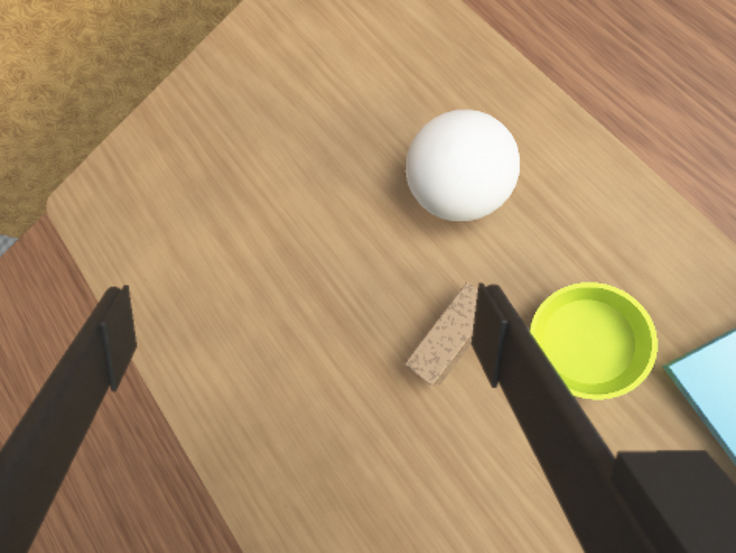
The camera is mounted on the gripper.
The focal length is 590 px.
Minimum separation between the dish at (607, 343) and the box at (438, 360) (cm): 2.1 cm
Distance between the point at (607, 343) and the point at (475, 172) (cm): 12.7 cm
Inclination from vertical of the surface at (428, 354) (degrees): 90°
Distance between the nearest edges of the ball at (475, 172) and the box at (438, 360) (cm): 3.7 cm
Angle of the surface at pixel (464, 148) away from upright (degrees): 81°
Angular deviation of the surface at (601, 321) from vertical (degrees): 90°
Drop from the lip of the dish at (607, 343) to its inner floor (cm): 2.4 cm
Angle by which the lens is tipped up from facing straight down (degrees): 17°
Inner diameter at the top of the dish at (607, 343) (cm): 5.8 cm
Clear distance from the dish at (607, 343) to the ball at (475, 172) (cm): 5.8 cm
